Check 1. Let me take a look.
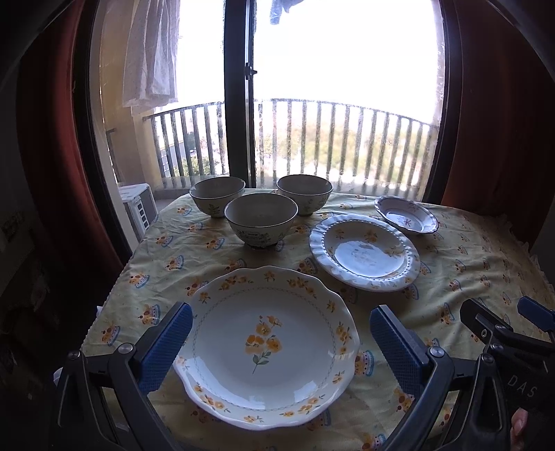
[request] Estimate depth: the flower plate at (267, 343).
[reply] Around 23.9 centimetres.
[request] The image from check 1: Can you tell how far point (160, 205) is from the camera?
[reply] The camera is 207.9 centimetres from point (160, 205).
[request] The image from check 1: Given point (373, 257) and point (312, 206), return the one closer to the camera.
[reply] It looks like point (373, 257) is nearer.
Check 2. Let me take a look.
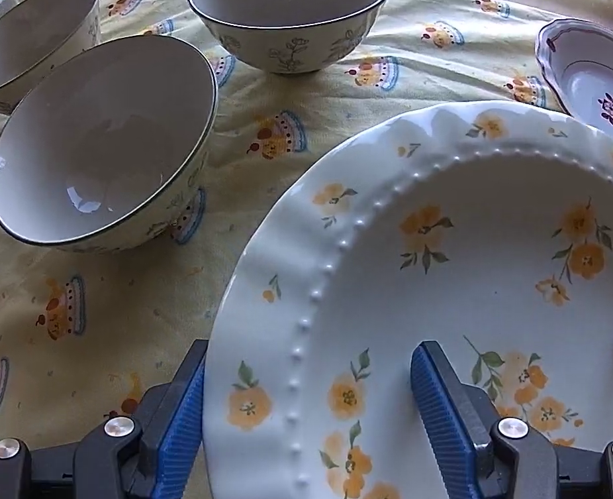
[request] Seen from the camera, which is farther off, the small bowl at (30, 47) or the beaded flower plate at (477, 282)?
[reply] I think the small bowl.
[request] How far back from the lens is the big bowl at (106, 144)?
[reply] About 20.6 centimetres from the camera.
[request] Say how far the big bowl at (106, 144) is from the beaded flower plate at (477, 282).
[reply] Around 20.1 centimetres.
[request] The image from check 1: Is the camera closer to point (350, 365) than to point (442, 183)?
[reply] Yes.
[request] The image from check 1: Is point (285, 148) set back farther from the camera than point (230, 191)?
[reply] Yes.
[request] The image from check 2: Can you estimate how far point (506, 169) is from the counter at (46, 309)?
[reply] About 23.8 centimetres.
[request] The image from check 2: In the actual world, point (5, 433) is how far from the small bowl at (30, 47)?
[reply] 28.5 centimetres
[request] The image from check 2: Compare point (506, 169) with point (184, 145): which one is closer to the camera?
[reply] point (506, 169)
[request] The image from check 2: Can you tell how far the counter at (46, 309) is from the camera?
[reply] It's 19.8 centimetres away.
